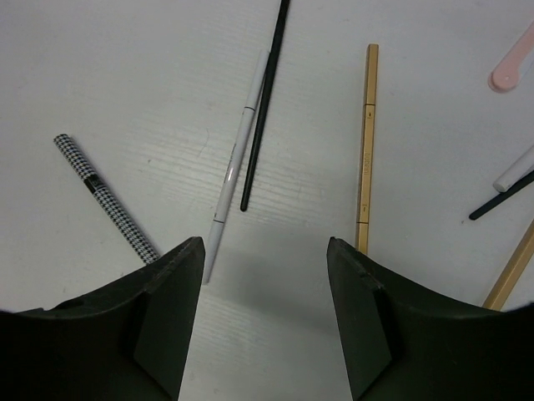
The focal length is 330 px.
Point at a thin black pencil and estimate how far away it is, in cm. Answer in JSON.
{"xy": [275, 45], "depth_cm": 21.0}
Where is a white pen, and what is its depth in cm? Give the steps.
Position in the image: (238, 152)
Edge pixels: (202, 280), (265, 51)
Size in pixels = √((265 − 202)² + (280 − 51)²) = 238 px
Actual size ≈ 15.1 cm
Distance from the camera = focal length × actual size ÷ size in pixels = 330 × 15.1 ÷ 238 = 20.9 cm
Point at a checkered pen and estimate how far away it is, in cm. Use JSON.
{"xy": [63, 142], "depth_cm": 20.7}
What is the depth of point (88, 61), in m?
0.218
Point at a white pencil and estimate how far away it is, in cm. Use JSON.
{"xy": [523, 166], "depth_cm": 19.7}
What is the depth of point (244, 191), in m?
0.205
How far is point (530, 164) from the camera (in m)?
0.197
